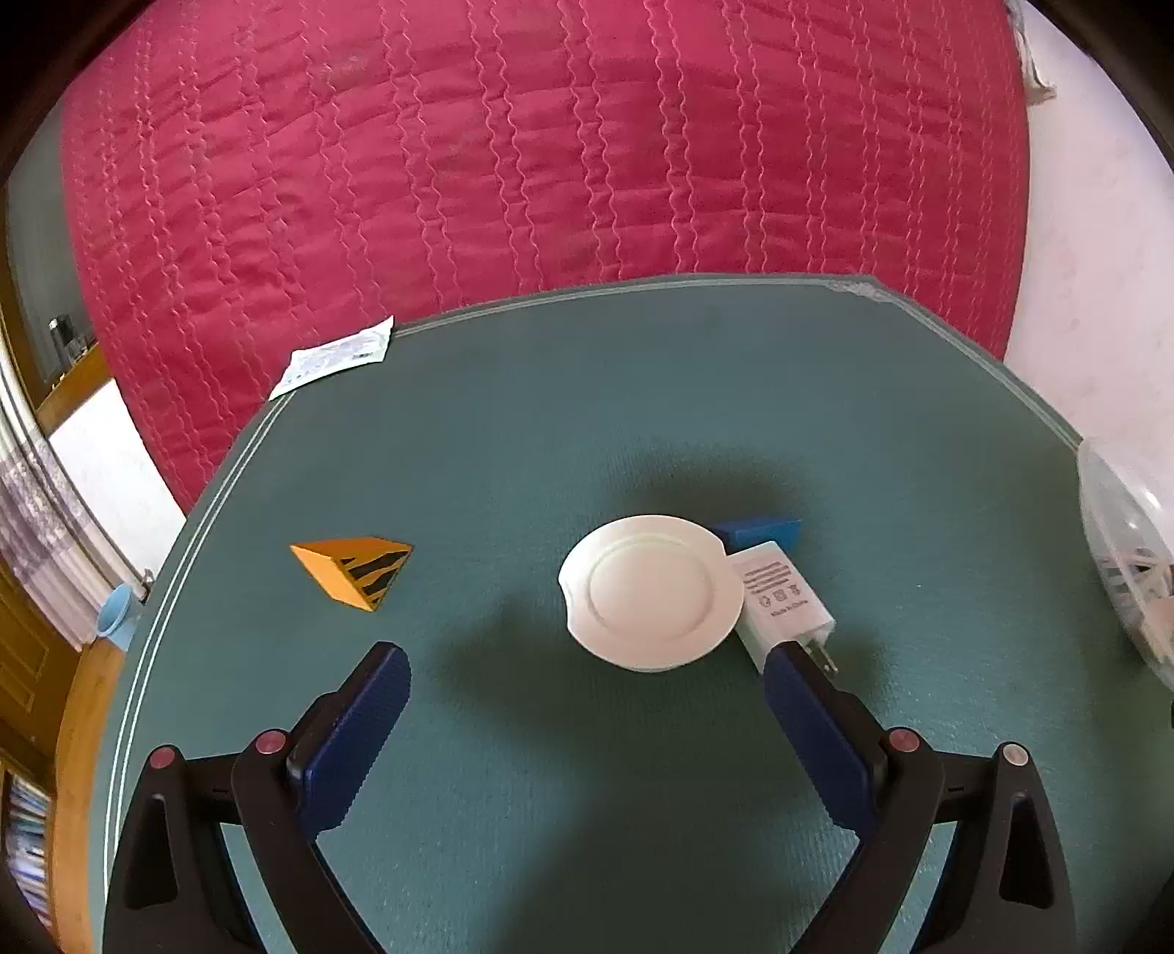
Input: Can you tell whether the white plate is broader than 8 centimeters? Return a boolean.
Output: false
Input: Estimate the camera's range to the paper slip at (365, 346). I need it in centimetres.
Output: roughly 42.4 centimeters
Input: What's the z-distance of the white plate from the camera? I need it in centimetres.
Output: roughly 15.6 centimeters
